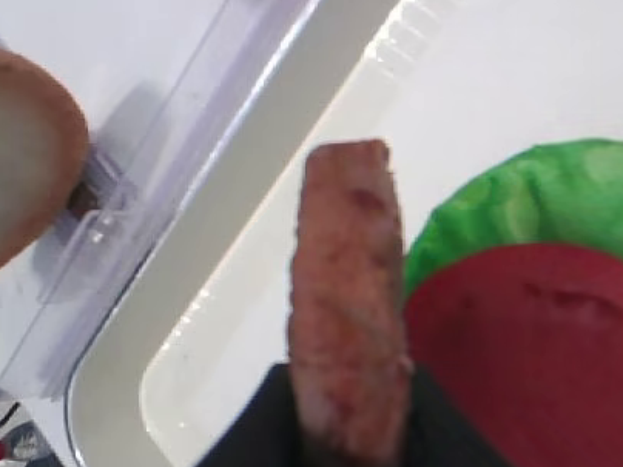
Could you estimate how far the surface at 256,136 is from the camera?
23 cm
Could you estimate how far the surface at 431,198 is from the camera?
22 cm
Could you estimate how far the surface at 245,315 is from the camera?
25 cm
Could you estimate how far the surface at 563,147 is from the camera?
17 cm
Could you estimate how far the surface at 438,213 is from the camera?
19 cm
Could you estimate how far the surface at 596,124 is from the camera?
19 cm
